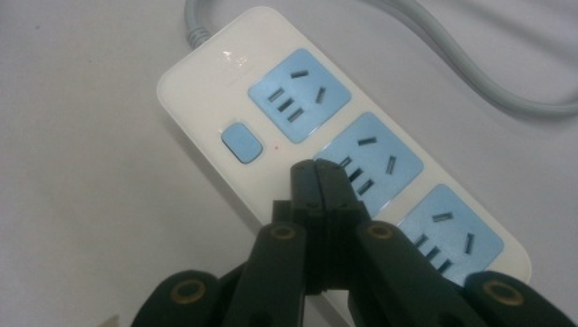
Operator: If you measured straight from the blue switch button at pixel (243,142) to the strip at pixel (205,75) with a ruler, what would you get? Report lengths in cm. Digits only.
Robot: 3.7
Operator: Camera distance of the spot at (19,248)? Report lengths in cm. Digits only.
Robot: 14.7
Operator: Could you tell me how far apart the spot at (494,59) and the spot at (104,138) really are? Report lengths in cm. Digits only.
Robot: 21.9
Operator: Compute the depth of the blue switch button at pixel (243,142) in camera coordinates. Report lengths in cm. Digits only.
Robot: 12.6
